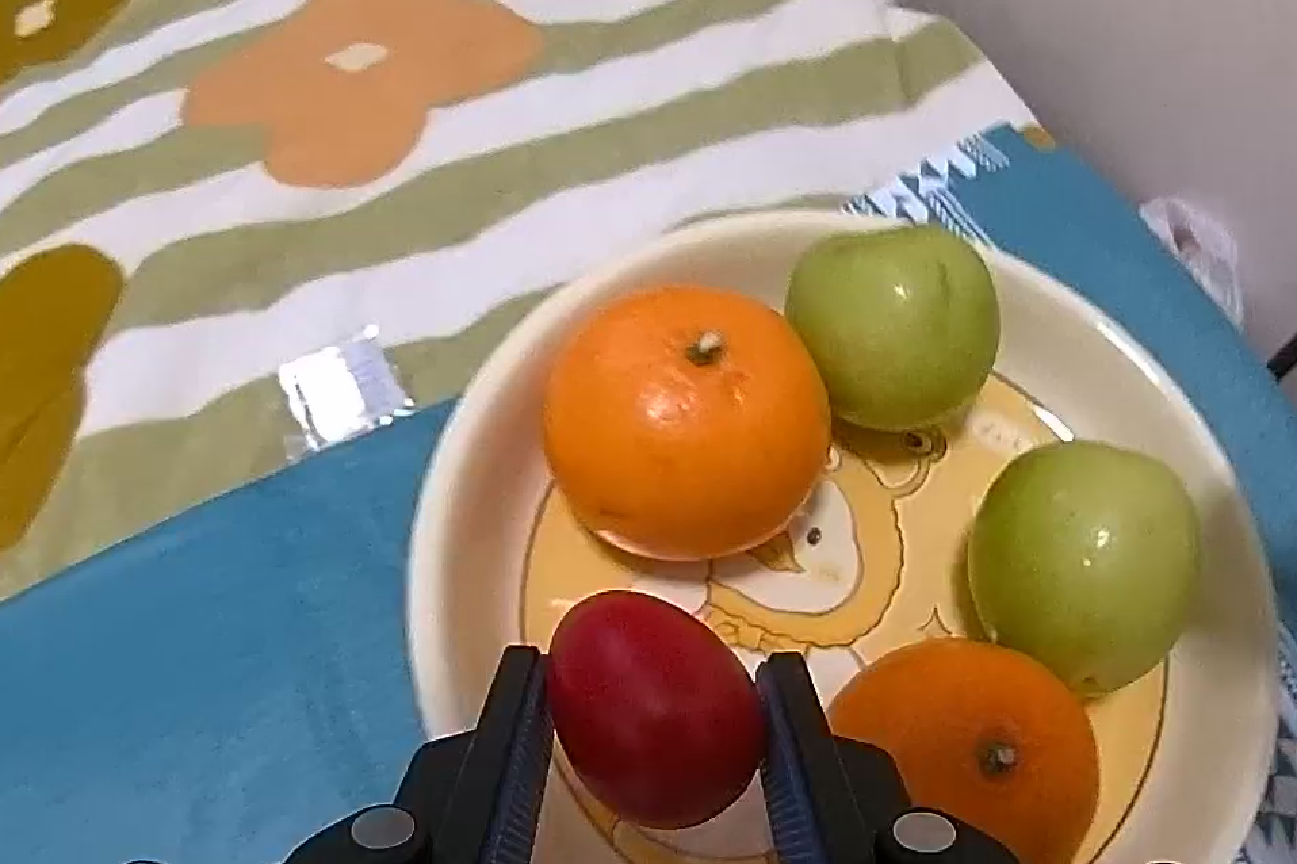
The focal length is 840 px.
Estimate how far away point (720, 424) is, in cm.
15.6
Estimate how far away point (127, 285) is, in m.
0.46
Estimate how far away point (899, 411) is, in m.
0.19
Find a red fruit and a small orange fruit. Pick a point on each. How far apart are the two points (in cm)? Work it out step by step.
Red fruit: at (657, 710), depth ≈ 10.0 cm
Small orange fruit: at (687, 429), depth ≈ 15.6 cm
Difference across the image ≈ 3.7 cm
Depth difference = 15.6 - 10.0 = 5.6 cm
Distance = √(difference across the image² + depth difference²) = √(3.7² + 5.6²) = 6.7 cm
